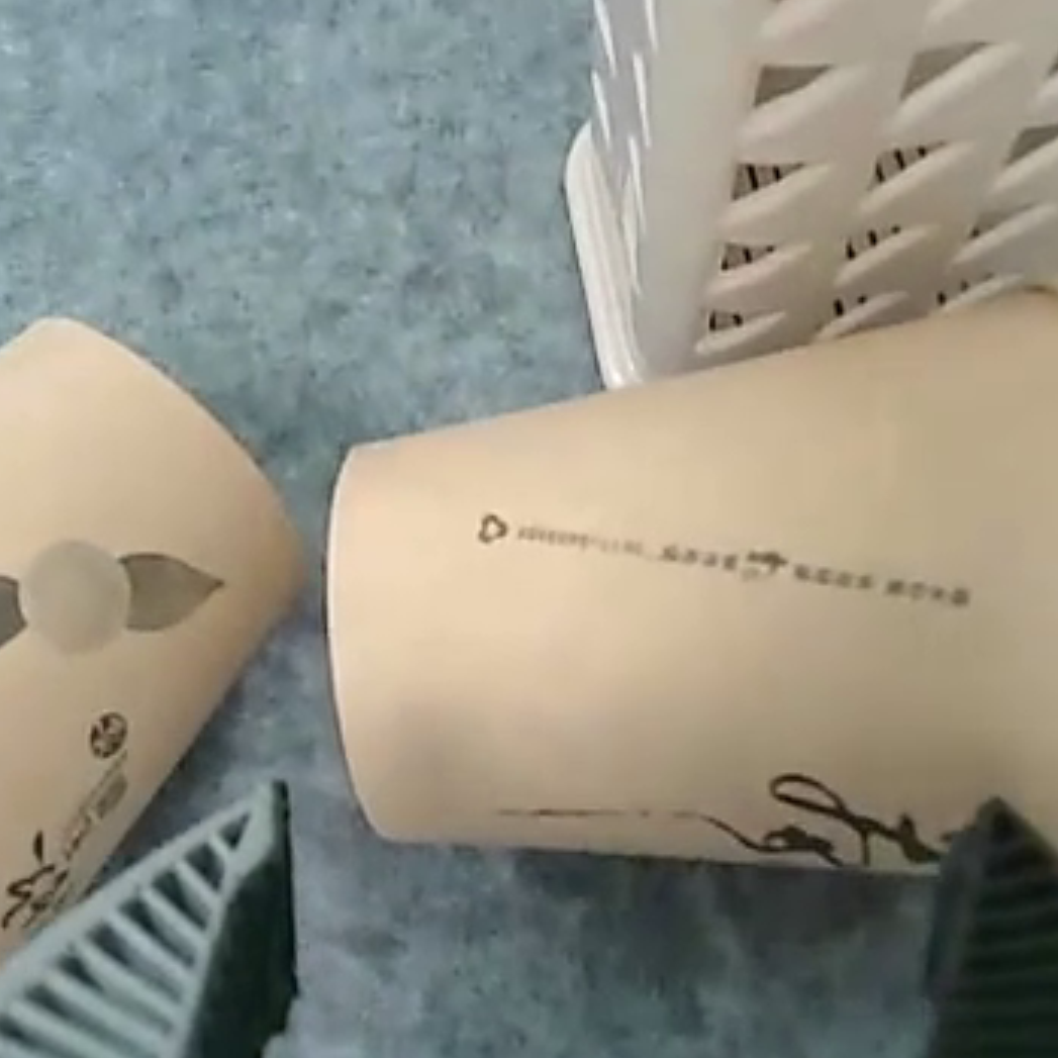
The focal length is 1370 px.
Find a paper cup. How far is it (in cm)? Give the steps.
Position in the image: (795, 604)
Edges: (753, 362), (753, 859)
Span in pixels = 859 − 362 = 497 px
True span ≈ 5.3 cm
Depth = focal length × true span ÷ span in pixels = 1370 × 5.3 ÷ 497 = 14.6 cm
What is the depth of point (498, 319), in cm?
21.1
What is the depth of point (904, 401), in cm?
13.8
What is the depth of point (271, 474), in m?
0.208
